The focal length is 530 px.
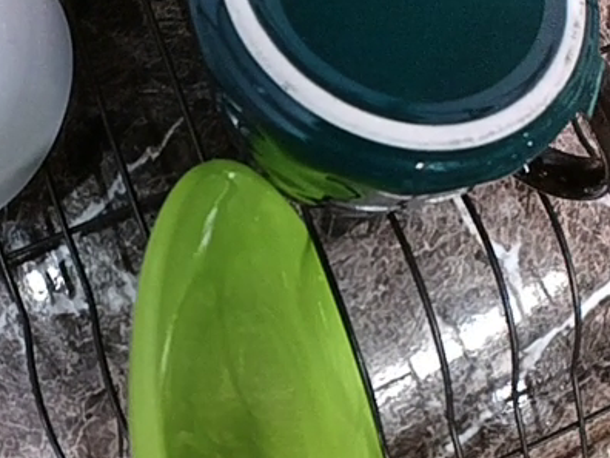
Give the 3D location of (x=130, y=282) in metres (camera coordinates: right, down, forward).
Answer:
(-0.065, 0.020, 0.189)

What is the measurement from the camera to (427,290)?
197mm

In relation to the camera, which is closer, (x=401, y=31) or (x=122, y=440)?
(x=401, y=31)

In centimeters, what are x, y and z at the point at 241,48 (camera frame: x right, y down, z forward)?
(-1.0, -3.0, 8.4)

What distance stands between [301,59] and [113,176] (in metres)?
0.126

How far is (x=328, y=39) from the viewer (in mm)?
85

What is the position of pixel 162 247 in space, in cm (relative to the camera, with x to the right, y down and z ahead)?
(-2.2, 0.3, 8.1)

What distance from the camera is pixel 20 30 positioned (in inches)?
5.09

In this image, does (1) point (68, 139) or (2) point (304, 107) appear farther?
(1) point (68, 139)

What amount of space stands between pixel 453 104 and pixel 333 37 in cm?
2.3

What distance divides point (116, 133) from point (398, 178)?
5.29 inches

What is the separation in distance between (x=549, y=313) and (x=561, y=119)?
137 mm

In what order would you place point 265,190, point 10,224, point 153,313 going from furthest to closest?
point 10,224
point 265,190
point 153,313

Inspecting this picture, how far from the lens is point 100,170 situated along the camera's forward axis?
18.7 centimetres

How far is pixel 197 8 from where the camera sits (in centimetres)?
8.6

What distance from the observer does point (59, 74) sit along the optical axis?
0.150 m

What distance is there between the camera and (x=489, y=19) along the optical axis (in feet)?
0.282

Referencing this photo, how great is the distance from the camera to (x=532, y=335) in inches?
7.93

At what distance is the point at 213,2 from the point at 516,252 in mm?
160

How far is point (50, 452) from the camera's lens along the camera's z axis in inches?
7.40

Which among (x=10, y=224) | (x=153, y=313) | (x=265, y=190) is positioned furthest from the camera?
(x=10, y=224)

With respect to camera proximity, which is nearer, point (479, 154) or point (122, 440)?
point (479, 154)

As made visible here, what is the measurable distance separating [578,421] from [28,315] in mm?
238
